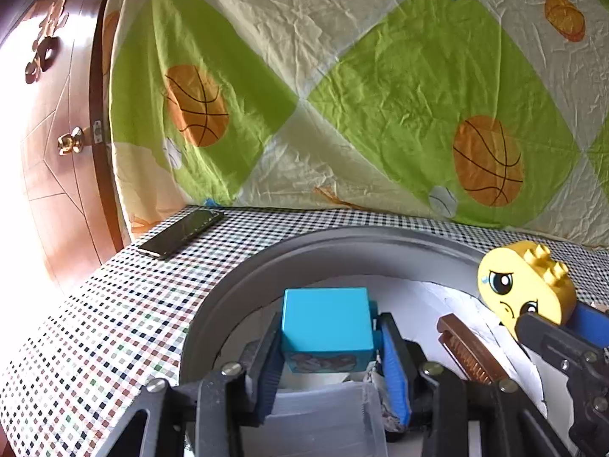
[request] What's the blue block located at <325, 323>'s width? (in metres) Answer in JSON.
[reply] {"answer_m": 0.039}
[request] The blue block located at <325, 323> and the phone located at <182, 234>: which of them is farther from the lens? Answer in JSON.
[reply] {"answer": "phone"}
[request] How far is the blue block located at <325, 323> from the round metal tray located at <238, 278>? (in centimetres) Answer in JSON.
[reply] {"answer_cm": 10.6}
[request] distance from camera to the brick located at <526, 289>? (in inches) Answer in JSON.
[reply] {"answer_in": 4.1}
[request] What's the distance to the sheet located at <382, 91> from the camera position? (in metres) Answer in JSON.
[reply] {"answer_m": 0.329}
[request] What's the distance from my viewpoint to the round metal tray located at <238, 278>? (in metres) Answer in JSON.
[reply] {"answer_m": 0.187}
